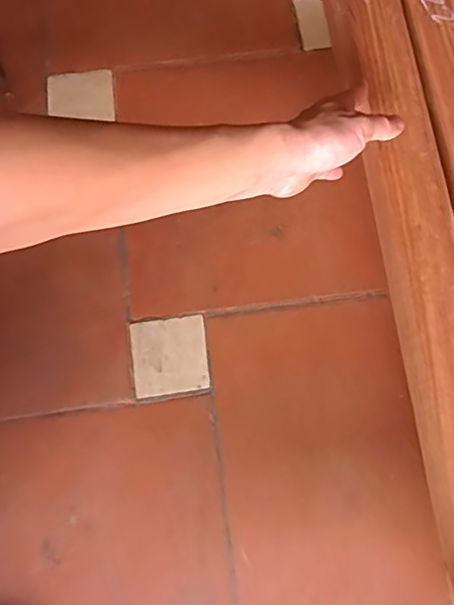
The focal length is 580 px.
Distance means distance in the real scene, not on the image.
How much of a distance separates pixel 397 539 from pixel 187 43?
0.576 meters

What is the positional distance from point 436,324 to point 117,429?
318 mm

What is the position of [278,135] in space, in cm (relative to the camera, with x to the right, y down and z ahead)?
(3.8, -12.4, 40.7)

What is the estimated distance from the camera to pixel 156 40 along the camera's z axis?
66.4cm

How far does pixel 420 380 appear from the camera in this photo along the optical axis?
1.576ft

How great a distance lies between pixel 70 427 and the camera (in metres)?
0.591

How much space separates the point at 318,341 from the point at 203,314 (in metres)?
0.121

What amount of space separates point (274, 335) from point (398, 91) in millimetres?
270

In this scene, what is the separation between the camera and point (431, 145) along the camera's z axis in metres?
0.510

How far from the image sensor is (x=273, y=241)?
0.614 m

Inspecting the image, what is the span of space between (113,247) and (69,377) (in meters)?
0.137

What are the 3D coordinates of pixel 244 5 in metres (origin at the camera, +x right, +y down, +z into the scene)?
(0.022, -0.369, 0.668)

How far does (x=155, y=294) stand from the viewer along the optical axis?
1.994 ft

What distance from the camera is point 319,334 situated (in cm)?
59.8

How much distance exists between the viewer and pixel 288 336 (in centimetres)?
59.9

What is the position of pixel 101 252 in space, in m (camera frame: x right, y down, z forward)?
(-0.130, -0.058, 0.609)

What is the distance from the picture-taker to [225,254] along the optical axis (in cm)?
61.7
